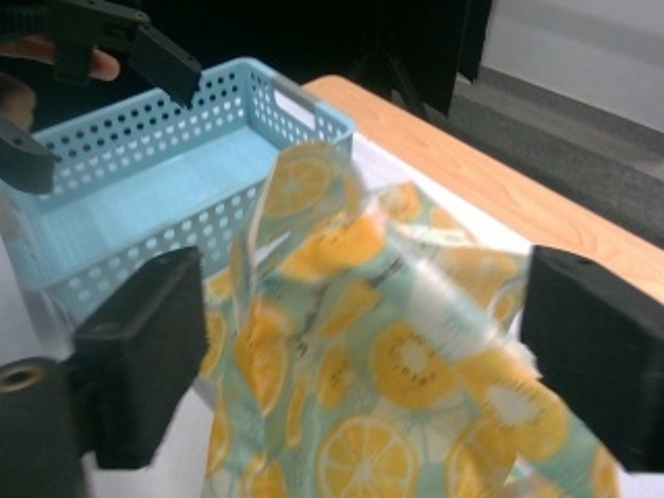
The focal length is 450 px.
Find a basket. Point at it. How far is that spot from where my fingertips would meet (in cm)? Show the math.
Where the fingertips would meet: pixel (358, 283), depth ~ 11.2 cm
Basket: pixel (185, 177), depth ~ 50.8 cm
Ahead = object depth - fingertip depth = 50.8 - 11.2 = 39.6 cm
Right of the fingertips ~ -16.3 cm
Down from the fingertips ~ -9.0 cm
Straight-line distance = sqrt(ahead**2 + right**2 + down**2) = sqrt(39.6**2 + (-16.3)**2 + (-9.0)**2) = 43.8 cm
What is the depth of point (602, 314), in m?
0.07
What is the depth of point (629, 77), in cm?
140.0
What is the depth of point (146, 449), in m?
0.07
